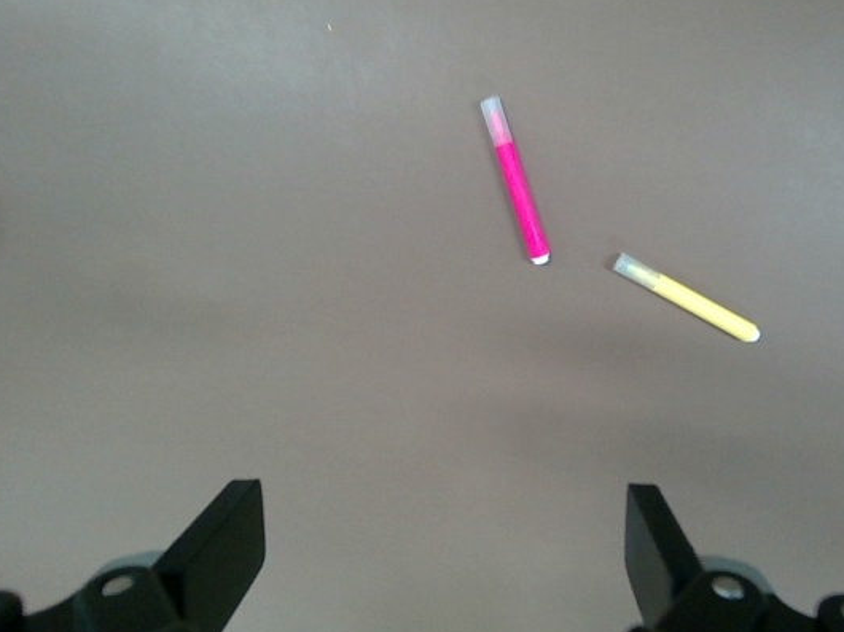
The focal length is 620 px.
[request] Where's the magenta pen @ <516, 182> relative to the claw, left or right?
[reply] right
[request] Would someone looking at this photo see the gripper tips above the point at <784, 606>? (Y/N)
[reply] Y.
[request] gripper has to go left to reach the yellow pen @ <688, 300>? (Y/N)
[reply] N.
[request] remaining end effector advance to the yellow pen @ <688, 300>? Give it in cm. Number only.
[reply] 33.6
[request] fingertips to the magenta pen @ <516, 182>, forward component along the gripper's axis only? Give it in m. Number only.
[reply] 0.324
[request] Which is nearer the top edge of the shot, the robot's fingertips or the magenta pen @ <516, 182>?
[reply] The magenta pen @ <516, 182>.
